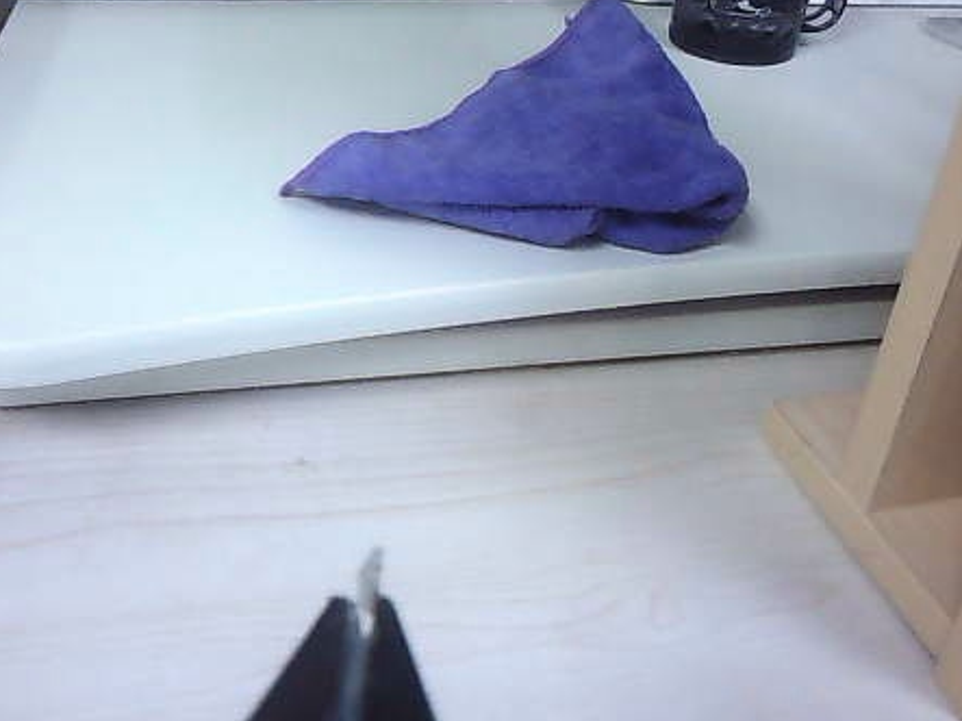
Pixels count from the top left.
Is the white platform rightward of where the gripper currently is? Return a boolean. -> False
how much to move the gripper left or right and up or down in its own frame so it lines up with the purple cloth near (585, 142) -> Move 5.4cm to the right and 7.0cm down.
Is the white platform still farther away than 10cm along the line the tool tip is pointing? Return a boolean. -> True
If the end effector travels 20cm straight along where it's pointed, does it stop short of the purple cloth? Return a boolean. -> True
